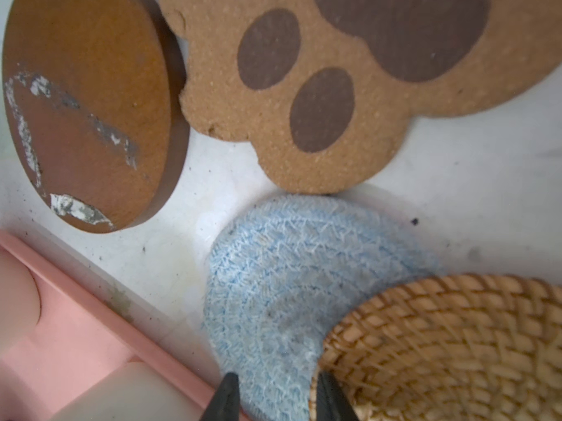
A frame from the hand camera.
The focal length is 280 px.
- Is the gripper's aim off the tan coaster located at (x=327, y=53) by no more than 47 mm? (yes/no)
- No
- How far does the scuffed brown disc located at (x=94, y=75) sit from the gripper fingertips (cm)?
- The scuffed brown disc located at (x=94, y=75) lies roughly 13.6 cm from the fingertips.
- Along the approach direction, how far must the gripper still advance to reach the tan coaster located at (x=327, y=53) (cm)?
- Along the gripper's pointing direction, the tan coaster located at (x=327, y=53) lies ahead of the fingertips by 3.7 cm.
